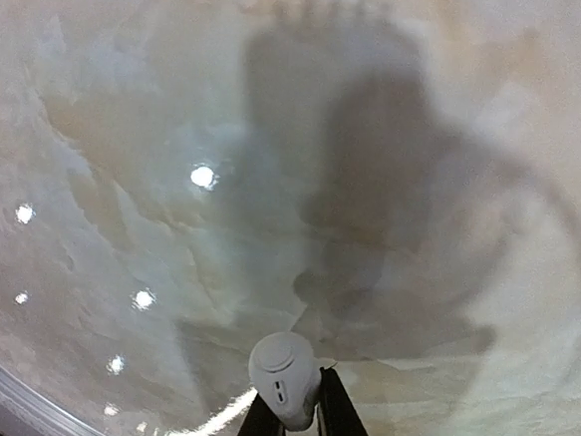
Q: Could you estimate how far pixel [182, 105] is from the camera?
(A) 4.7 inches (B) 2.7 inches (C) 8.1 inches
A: B
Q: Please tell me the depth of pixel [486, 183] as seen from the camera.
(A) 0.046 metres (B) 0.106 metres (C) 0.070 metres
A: C
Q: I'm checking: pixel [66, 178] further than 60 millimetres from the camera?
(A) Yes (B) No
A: A
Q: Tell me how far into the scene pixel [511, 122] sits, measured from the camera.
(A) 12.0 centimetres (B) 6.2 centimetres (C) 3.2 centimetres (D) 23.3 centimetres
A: B
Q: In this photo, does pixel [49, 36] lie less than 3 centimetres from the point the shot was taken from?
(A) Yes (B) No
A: B
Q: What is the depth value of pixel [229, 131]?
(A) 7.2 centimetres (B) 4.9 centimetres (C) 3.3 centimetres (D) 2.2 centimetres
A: A
